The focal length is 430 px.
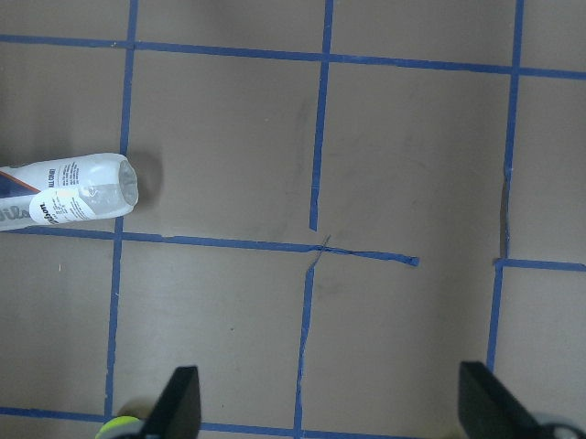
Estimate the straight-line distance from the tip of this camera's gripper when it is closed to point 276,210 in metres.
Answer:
0.380

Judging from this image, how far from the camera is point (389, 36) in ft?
1.723

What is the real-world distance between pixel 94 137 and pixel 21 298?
22.5 centimetres

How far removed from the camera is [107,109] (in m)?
0.529

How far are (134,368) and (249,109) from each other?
0.358 m

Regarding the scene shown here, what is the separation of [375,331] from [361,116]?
270 mm

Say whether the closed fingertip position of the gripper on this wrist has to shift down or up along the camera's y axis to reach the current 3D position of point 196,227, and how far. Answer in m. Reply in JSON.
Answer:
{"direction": "up", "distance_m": 0.050}

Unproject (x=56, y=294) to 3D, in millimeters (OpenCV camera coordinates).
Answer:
(-301, 94, 537)

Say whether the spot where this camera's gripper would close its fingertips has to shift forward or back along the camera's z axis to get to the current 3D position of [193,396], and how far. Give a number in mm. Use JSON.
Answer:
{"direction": "back", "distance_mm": 23}

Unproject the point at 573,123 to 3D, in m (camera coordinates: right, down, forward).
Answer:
(0.348, -0.121, 0.528)

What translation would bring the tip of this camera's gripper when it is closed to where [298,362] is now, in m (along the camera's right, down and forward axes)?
(-0.007, 0.122, 0.378)

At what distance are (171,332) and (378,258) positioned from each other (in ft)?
0.910

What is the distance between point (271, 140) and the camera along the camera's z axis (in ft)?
1.737

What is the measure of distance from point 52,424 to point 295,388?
0.315 m

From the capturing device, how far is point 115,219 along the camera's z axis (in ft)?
1.750

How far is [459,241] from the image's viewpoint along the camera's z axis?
1.748 ft

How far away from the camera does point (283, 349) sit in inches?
21.18

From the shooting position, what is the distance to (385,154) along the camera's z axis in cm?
53.0

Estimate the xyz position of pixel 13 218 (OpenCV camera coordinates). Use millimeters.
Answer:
(-314, -3, 473)

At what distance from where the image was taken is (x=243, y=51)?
0.526m

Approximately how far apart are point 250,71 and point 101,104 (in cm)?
19.0

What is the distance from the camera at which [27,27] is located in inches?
20.71
